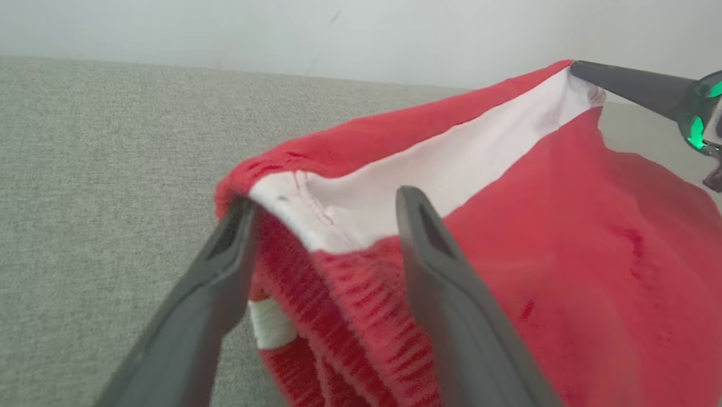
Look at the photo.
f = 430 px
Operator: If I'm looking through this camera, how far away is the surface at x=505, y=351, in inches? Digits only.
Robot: 2.7
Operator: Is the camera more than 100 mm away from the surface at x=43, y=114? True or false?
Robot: True
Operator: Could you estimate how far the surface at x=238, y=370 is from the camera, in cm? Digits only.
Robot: 13.5
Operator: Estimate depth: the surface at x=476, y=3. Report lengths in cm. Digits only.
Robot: 51.7
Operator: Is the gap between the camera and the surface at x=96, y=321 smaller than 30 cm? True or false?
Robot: True
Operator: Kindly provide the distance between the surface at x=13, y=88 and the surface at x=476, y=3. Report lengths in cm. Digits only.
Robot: 48.7
